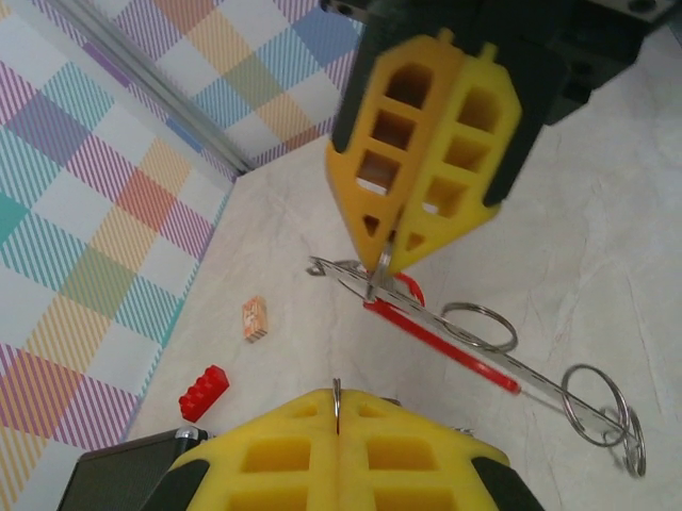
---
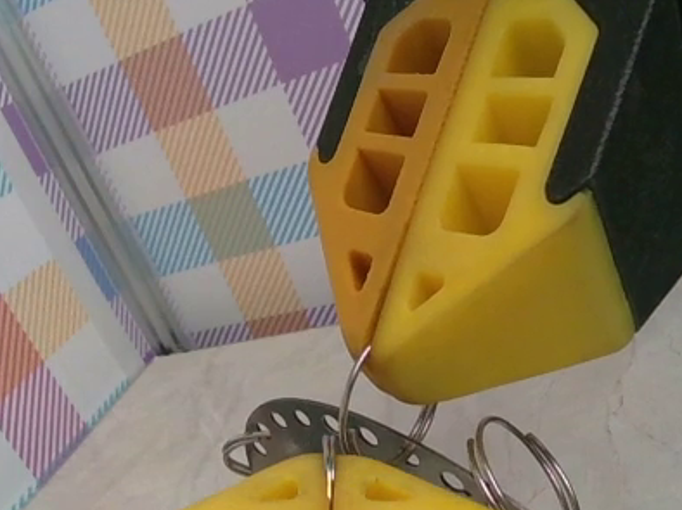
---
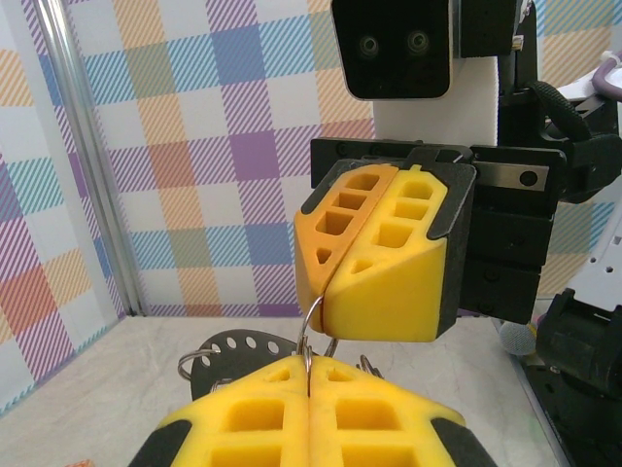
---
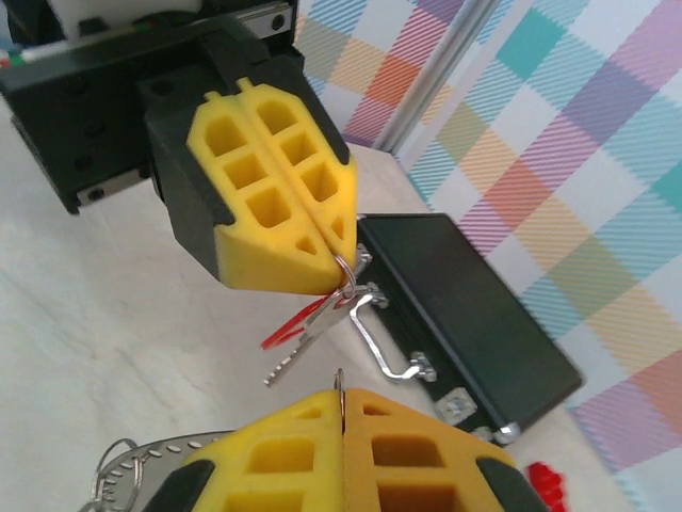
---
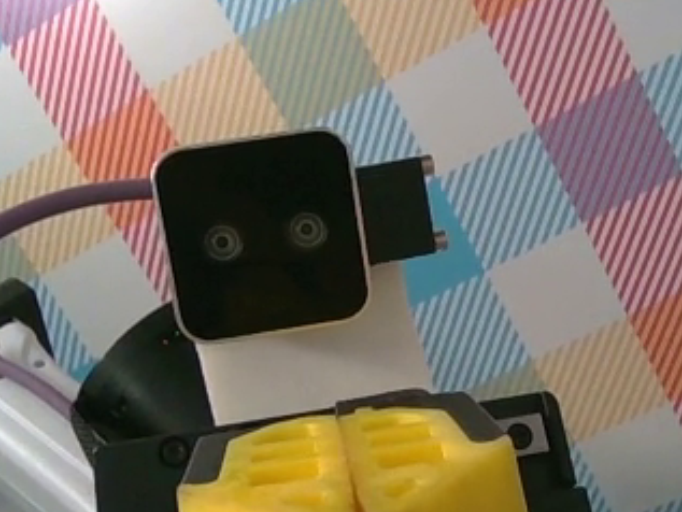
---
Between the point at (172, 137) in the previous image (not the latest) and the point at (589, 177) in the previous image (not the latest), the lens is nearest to the point at (172, 137) in the previous image (not the latest).
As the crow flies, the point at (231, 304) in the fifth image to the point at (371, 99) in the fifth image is 52 cm.
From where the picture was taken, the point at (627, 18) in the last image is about 64 cm away.
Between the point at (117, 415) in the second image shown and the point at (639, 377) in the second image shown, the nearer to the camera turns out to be the point at (639, 377) in the second image shown.
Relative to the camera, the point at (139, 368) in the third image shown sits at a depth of 62 cm.
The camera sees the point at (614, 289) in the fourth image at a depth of 56 cm.
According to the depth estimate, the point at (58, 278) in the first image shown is 60 cm from the camera.
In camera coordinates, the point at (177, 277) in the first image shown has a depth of 76 cm.
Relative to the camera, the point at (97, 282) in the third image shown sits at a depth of 79 cm.
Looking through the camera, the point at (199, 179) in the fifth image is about 18 cm away.
